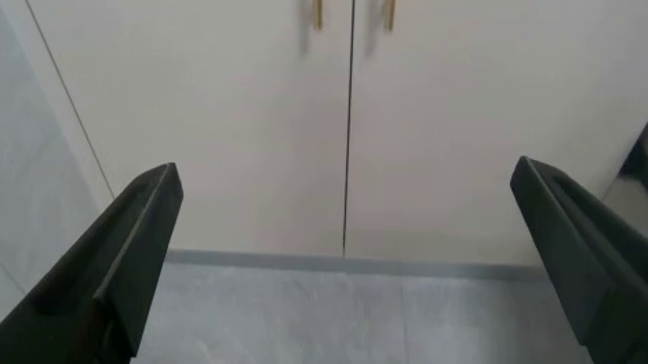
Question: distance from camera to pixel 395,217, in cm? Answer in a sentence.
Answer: The range from the camera to pixel 395,217 is 75.4 cm.

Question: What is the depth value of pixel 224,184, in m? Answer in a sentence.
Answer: In this image, the depth of pixel 224,184 is roughly 0.719 m.

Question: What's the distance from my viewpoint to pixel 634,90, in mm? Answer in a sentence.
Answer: Relative to the camera, pixel 634,90 sits at a depth of 564 mm.

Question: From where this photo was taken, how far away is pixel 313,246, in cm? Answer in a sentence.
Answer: The depth of pixel 313,246 is 81.7 cm.

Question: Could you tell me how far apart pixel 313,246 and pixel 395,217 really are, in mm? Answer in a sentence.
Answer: Pixel 313,246 and pixel 395,217 are 163 mm apart.

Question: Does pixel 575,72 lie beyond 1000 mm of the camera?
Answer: No

